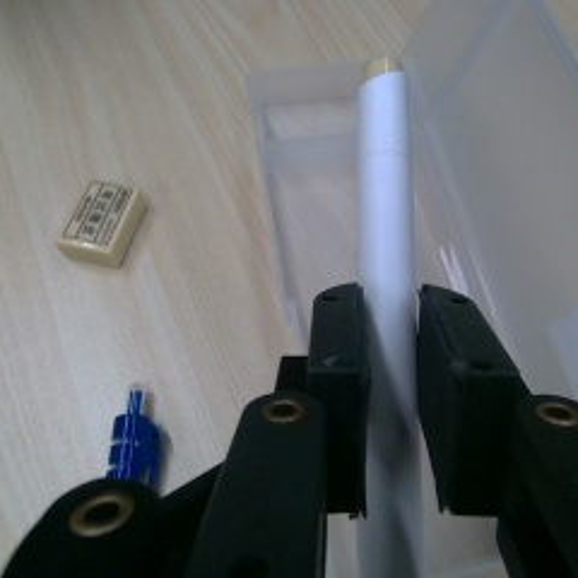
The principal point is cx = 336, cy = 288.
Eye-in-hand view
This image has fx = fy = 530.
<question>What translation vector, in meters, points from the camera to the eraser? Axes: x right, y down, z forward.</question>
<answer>[-0.091, -0.021, 0.199]</answer>
